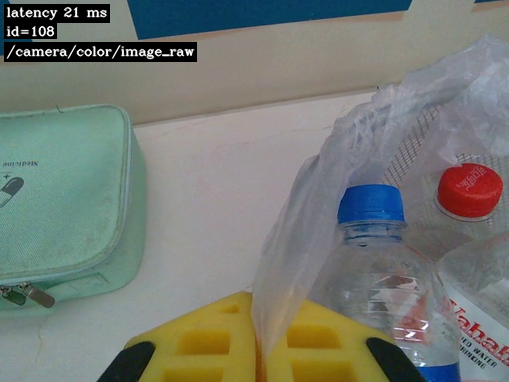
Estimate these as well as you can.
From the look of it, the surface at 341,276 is 0.138m from the camera.
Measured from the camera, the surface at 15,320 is 0.339m away.
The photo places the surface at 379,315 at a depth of 0.125m.
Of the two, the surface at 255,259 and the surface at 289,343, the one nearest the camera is the surface at 289,343.
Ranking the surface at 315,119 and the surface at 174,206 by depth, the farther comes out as the surface at 315,119.
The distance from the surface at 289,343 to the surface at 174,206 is 0.375m.
